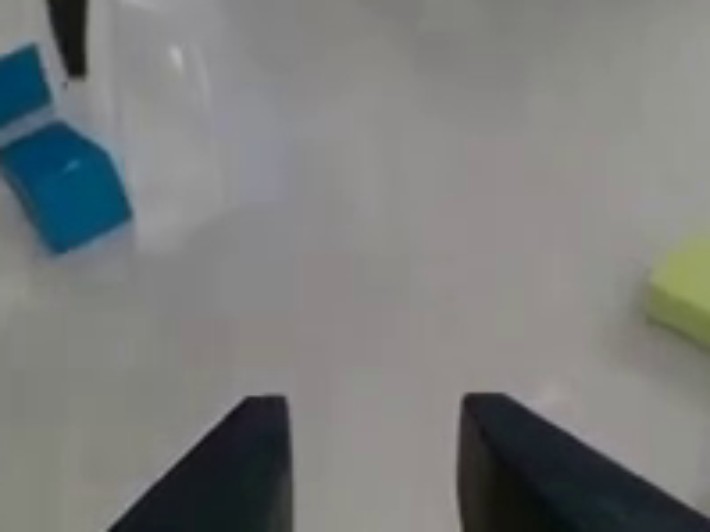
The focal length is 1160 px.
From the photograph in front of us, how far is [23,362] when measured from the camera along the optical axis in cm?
35.9

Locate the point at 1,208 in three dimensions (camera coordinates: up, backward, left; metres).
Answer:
(0.020, -0.408, 0.126)

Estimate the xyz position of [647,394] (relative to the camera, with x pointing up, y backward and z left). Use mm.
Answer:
(-37, -337, -83)

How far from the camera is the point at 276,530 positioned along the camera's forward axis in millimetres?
83

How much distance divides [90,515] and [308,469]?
6.2 centimetres

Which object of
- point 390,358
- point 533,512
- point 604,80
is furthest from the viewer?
point 604,80

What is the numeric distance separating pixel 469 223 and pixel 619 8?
130mm

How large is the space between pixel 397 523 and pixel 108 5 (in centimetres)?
27.7

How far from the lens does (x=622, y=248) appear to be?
376 millimetres

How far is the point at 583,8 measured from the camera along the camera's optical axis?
0.462 meters

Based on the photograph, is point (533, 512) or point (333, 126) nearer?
point (533, 512)

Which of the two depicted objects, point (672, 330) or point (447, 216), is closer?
point (672, 330)

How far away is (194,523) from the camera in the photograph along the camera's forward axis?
7.7cm

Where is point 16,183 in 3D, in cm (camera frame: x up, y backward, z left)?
(2.9, -40.0, 11.9)

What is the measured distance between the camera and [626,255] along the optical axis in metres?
0.374

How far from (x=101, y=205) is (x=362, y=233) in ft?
0.292

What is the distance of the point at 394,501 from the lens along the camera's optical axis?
0.318 m

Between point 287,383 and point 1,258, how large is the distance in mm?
115

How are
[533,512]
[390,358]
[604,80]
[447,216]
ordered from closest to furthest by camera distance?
[533,512], [390,358], [447,216], [604,80]

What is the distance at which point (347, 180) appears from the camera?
405mm

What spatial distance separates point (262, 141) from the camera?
422mm

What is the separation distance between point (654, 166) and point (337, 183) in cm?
10.8
